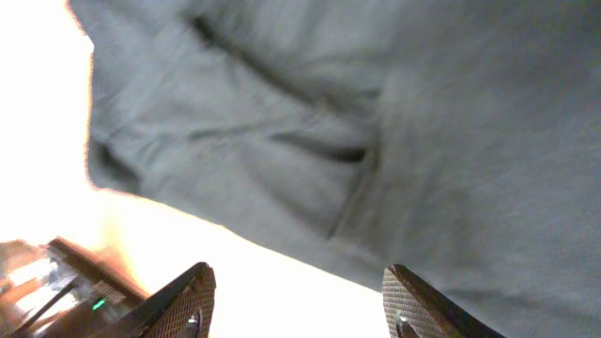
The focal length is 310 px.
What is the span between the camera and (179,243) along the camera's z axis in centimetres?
31.4

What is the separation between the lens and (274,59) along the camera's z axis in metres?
0.173

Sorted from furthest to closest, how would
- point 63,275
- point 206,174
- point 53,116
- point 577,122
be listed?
point 63,275 → point 53,116 → point 206,174 → point 577,122

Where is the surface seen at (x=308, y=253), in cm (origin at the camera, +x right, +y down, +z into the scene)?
(0.8, 6.3, 22.1)

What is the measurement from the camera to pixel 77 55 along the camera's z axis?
27.9 centimetres

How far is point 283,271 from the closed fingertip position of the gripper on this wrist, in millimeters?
174

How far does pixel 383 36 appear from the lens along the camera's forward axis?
14.8cm

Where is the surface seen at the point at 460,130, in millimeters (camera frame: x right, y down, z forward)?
(76, -17, 142)

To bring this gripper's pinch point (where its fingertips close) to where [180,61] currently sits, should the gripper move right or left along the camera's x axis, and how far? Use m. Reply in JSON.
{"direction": "left", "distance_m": 0.069}

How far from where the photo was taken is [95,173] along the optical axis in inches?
10.64

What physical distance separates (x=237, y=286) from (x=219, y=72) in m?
0.212

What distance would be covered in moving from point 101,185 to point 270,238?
0.172m

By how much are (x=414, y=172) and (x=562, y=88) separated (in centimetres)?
6.8

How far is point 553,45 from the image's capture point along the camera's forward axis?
0.117 meters

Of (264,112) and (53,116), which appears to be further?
(53,116)

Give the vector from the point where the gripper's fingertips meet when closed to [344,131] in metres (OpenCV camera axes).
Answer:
(0.026, -0.055, 0.078)

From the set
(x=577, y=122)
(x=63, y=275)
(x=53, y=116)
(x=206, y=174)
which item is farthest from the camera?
(x=63, y=275)

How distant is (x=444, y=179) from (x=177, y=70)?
6.47 inches

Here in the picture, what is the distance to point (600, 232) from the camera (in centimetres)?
12.9

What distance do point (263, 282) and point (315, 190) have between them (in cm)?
12.5

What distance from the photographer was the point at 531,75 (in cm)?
12.2

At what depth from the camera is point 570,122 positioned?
12.1cm

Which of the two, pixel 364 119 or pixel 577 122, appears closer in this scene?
pixel 577 122

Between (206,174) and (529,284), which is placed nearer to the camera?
(529,284)

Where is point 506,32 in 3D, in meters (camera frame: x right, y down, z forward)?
(0.085, -0.055, 0.122)

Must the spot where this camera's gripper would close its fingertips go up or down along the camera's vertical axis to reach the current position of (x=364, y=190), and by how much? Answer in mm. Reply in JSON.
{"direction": "up", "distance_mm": 22}

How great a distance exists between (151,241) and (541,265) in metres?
0.341
